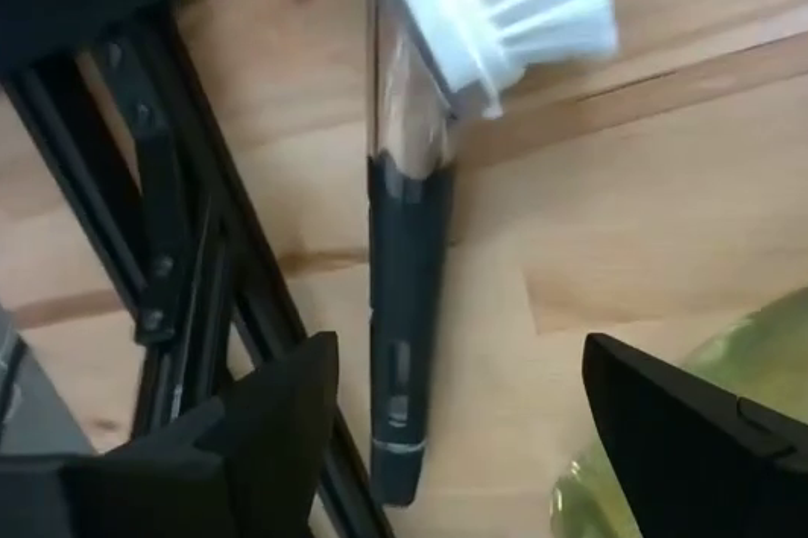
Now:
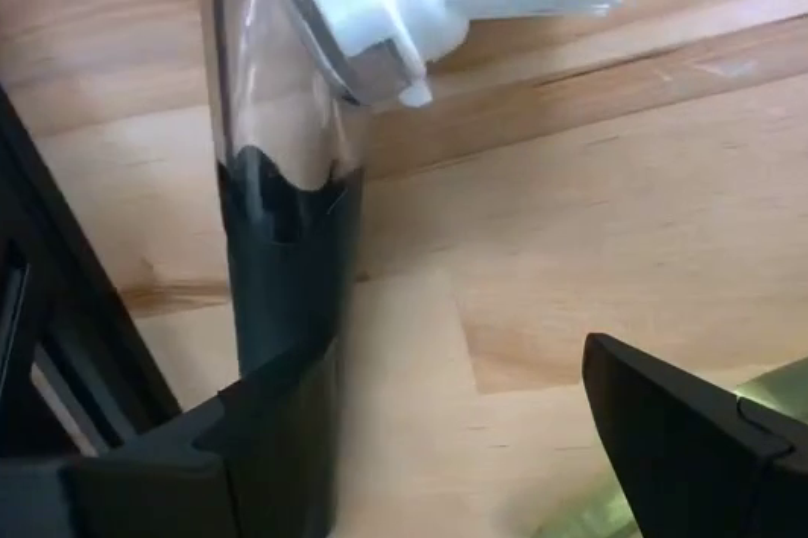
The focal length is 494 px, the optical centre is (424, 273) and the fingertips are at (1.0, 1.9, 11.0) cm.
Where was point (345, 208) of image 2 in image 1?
[443, 192]
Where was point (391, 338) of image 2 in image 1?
[473, 290]
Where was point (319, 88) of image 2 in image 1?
[433, 110]
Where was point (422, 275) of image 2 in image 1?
[497, 242]
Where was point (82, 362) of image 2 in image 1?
[262, 315]
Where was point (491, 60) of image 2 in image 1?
[546, 85]
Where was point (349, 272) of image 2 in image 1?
[445, 240]
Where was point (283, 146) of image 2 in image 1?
[405, 149]
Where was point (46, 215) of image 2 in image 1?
[239, 205]
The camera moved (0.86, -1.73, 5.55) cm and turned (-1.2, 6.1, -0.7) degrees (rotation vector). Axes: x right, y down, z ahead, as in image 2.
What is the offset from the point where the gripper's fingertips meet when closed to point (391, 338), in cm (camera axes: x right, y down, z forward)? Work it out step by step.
In image 1: (473, 290)
Lens distortion: small
With the camera's turn undone = (473, 290) rotated by (1.2, -6.1, 0.7) degrees = (420, 280)
Disparity in y = 280 − 338 = -58 px
Pixels from centre = 280 − 273 = 7 px
Depth = (focal length × move down − pixels from centre × move ahead) ÷ disparity = (494 × (-1.73) − 7 × 5.55) ÷ (-58) = (-854.62 − 38.85) ÷ (-58) = -893.47 ÷ (-58) = 15.4 cm
Right of the camera = (x − centre x) × depth ÷ focal length = (391 − 424) × 15.4 ÷ 494 = -1.0 cm
Down from the camera = (y − centre y) × depth ÷ focal length = (338 − 273) × 15.4 ÷ 494 = 2.0 cm
From the fingertips = (right, down, depth) − fingertips = (-1.0, 2.0, 15.4) − (1.0, 1.9, 11.0) = (-2.0, 0.1, 4.4) cm
Would closing now pinch that exact spot? no
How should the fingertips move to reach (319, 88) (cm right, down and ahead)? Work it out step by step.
In image 1: (433, 110)
Lens distortion: small
With the camera's turn undone = (433, 110) rotated by (1.2, -6.1, 0.7) degrees = (382, 98)
Disparity in x = 382 − 319 = 63 px
Pixels from centre = 382 − 424 = -42 px
Depth = (focal length × move right − pixels from centre × move ahead) ÷ disparity = (494 × 0.86 − (-42) × 5.55) ÷ 63 = (424.84 − (-233.1)) ÷ 63 = 657.94 ÷ 63 = 10.4 cm
Right of the camera = (x − centre x) × depth ÷ focal length = (319 − 424) × 10.4 ÷ 494 = -2.2 cm
Down from the camera = (y − centre y) × depth ÷ focal length = (88 − 273) × 10.4 ÷ 494 = -3.9 cm
From the fingertips = (right, down, depth) − fingertips = (-2.2, -3.9, 10.4) − (1.0, 1.9, 11.0) = (-3.2, -5.8, -0.6) cm
Would closing now pinch that exact spot? no
